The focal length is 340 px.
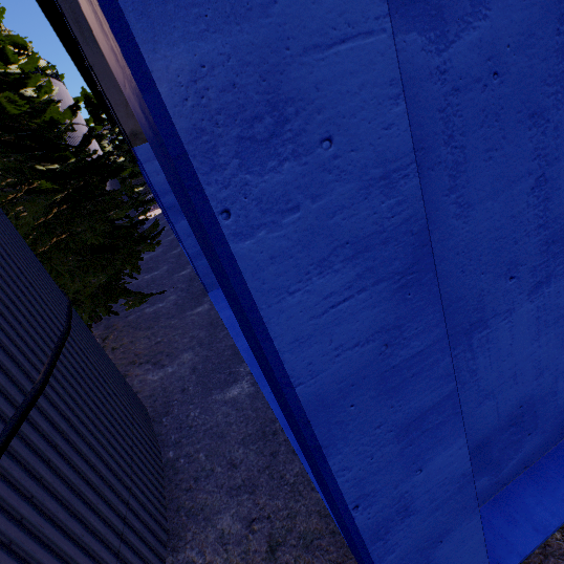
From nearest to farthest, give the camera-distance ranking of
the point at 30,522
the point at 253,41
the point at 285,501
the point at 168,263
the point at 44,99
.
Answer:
the point at 253,41 < the point at 30,522 < the point at 285,501 < the point at 44,99 < the point at 168,263

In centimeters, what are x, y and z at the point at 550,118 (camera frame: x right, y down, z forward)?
(193, -117, 239)

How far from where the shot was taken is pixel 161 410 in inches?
277

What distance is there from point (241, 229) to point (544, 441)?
14.5 ft

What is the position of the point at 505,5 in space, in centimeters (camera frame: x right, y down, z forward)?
(134, -165, 199)

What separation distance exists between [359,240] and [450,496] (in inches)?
81.8

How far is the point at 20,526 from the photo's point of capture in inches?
105

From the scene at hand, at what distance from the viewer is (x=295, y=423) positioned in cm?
193

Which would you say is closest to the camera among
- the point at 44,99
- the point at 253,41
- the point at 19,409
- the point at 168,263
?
the point at 253,41

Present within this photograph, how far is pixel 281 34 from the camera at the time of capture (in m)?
1.13

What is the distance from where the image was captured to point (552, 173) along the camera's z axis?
256cm

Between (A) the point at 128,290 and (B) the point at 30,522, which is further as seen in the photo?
(A) the point at 128,290

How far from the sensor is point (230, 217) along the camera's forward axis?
1.24 meters

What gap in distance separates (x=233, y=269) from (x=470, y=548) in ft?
10.1

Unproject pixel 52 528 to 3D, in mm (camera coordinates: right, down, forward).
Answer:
(-2004, 2163, 2951)

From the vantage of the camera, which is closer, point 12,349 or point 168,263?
point 12,349

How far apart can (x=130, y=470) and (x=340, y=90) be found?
5113mm

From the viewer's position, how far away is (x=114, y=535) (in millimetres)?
3647

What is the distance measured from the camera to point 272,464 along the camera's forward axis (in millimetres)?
4992

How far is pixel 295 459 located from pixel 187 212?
14.5ft

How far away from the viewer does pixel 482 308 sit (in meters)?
2.69

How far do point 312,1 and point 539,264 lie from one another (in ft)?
9.09

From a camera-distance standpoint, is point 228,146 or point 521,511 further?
point 521,511
